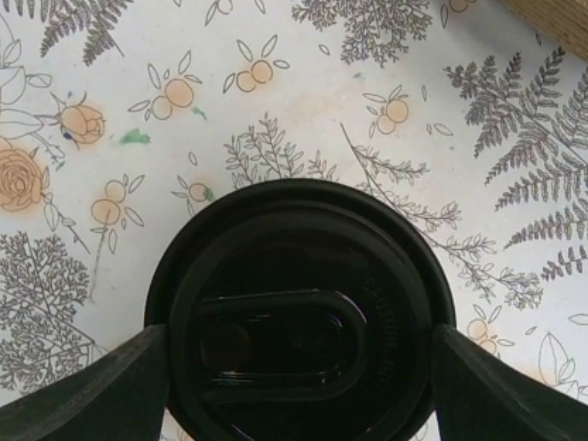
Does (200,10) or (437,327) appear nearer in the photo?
(437,327)

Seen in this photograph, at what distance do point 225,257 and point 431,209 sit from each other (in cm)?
13.0

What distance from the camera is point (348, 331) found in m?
0.146

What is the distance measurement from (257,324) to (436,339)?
0.157 ft

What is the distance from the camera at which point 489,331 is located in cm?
25.1

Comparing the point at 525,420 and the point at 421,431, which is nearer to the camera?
the point at 525,420

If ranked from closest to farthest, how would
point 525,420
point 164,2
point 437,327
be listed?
point 525,420
point 437,327
point 164,2

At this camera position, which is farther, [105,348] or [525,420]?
[105,348]

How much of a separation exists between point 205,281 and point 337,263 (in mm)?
35

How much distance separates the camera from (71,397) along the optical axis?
92 mm

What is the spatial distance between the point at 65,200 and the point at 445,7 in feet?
0.608

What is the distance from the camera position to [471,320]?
0.822 ft

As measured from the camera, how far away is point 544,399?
0.299 ft

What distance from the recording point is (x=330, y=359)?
14.8 centimetres

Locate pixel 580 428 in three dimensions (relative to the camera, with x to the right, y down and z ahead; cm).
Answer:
(4.2, 3.0, 7.7)

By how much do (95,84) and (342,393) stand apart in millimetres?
175

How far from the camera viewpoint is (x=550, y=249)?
0.818 feet

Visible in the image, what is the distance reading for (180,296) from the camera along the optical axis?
146 mm

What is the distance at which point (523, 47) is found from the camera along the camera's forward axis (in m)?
0.246

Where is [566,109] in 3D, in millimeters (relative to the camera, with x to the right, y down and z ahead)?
(121, -49, 247)

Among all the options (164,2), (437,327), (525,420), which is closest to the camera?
(525,420)

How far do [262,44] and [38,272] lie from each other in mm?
141

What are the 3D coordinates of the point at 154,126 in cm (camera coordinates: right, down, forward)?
(-6.0, -4.0, 24.6)
